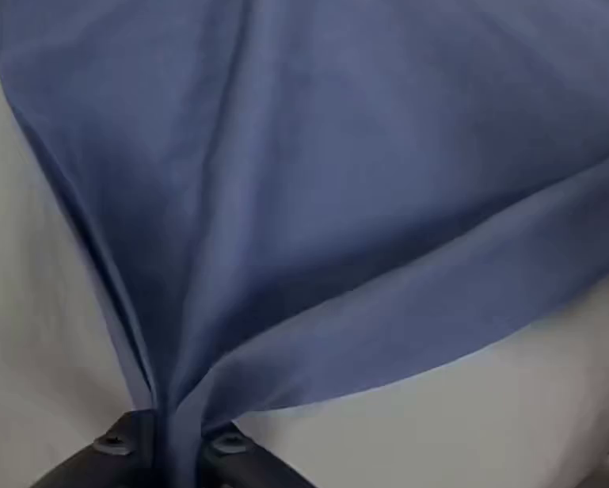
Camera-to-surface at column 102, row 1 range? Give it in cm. Relative to the camera, the surface at column 102, row 1 sits at a depth of 16.4 cm.
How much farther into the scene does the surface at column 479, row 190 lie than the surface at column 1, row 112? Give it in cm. With the surface at column 1, row 112 set to zero depth, the surface at column 479, row 190 sits at 4.6 cm.
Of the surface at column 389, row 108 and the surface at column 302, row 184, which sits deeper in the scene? Checking the surface at column 389, row 108 against the surface at column 302, row 184, the farther from the camera turns out to be the surface at column 389, row 108.
